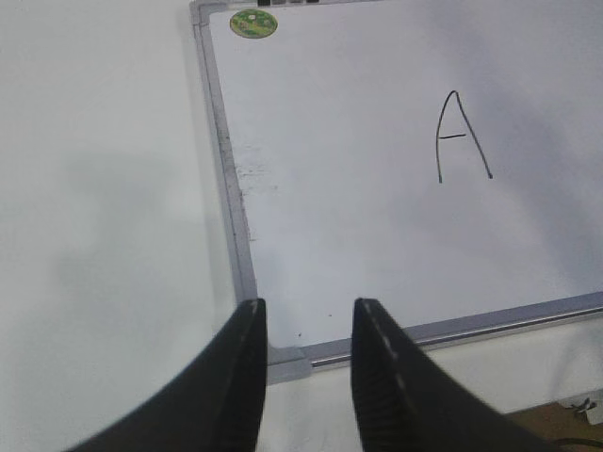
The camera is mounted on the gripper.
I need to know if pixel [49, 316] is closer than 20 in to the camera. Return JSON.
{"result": true}
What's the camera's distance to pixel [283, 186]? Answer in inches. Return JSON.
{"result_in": 16.8}
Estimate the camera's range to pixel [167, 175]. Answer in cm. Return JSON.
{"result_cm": 43.4}
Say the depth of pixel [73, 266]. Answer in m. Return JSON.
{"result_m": 0.379}
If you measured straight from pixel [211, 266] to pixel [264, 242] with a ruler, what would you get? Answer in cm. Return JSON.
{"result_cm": 4.8}
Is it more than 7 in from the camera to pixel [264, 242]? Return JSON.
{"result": true}
